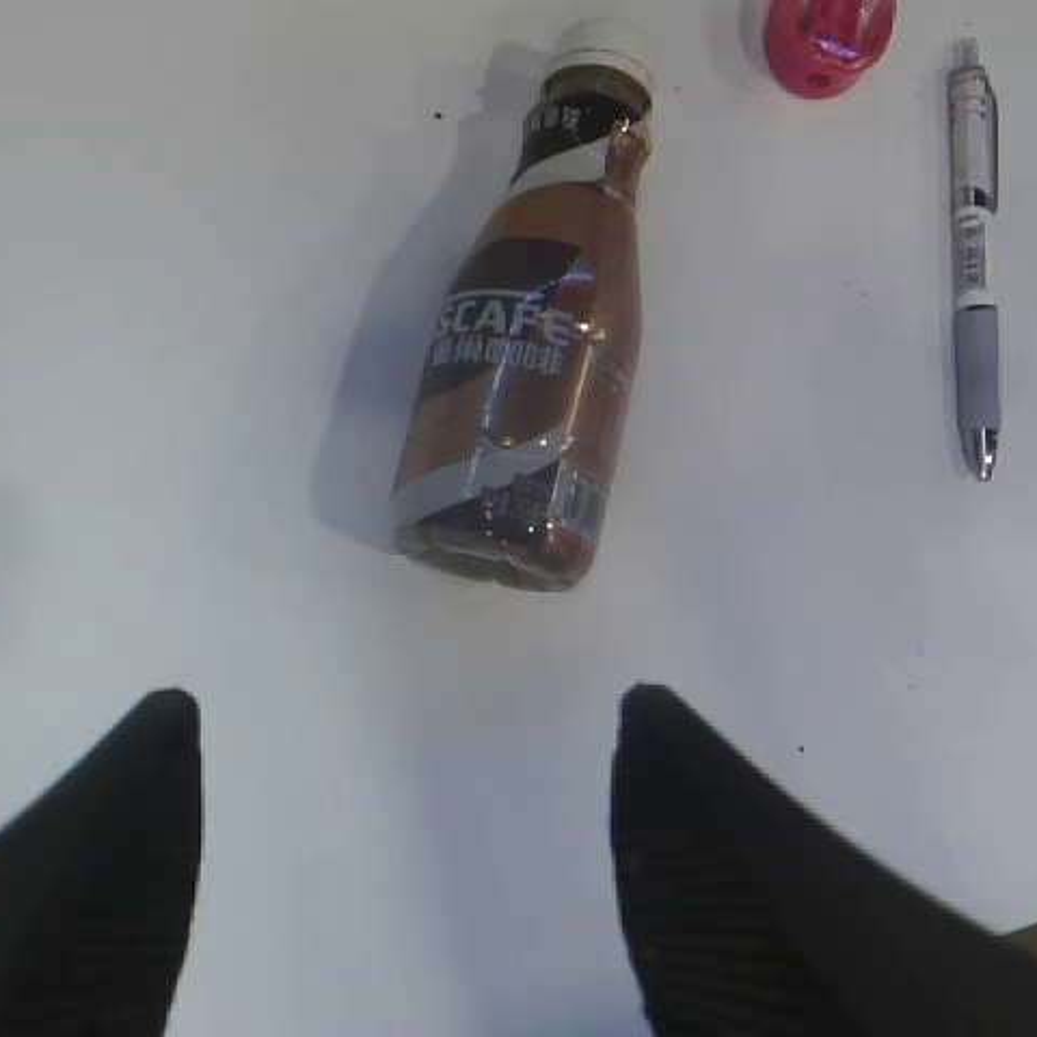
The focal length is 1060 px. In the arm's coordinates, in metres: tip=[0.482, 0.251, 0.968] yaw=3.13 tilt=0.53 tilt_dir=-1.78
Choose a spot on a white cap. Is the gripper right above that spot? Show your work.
White cap: pixel (616, 44)
Where the gripper would land: (321, 687)
Gap right in the image: about 0.079 m
Gap up in the image: about 0.185 m
Image right, in the arm's axes = (cos(yaw), sin(yaw)) = (cos(3.13), sin(3.13)) = (-1.000, 0.012)
Image up, in the arm's axes = (-sin(yaw), cos(yaw)) = (-0.012, -1.000)
Move = gap right * image right + gap up * image up = 0.079 * (-1.000, 0.012) + 0.185 * (-0.012, -1.000) = (-0.081, -0.184) m
Target = tip + move = (0.482, 0.251) + (-0.081, -0.184) = (0.401, 0.067) m
Distance to move = sqrt((-0.081)^2 + (-0.184)^2) = 0.201 m
Lined up (within 0.02 m)? 0.201 >= 0.02, so no
